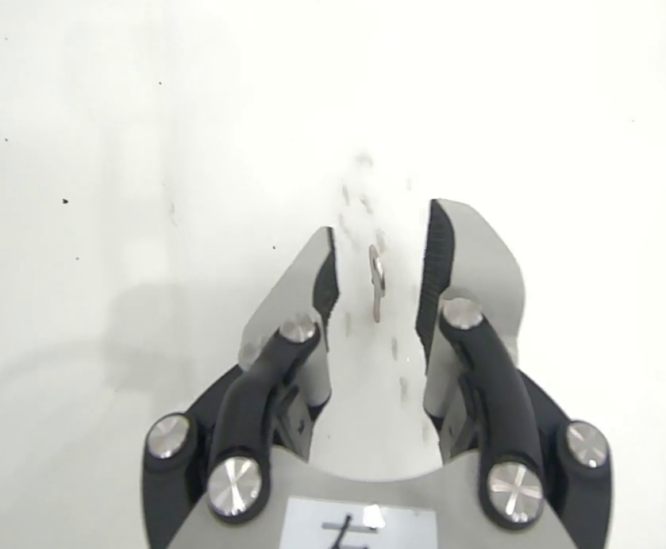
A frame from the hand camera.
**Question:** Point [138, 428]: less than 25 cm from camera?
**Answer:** yes

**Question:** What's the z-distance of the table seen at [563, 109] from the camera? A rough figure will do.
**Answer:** about 17 cm

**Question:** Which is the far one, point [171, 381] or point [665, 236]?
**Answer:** point [665, 236]

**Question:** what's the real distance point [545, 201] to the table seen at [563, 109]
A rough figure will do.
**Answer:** about 5 cm

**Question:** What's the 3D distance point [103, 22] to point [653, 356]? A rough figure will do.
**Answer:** about 30 cm

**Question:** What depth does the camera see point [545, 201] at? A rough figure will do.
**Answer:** about 17 cm

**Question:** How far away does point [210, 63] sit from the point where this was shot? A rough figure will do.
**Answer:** about 16 cm

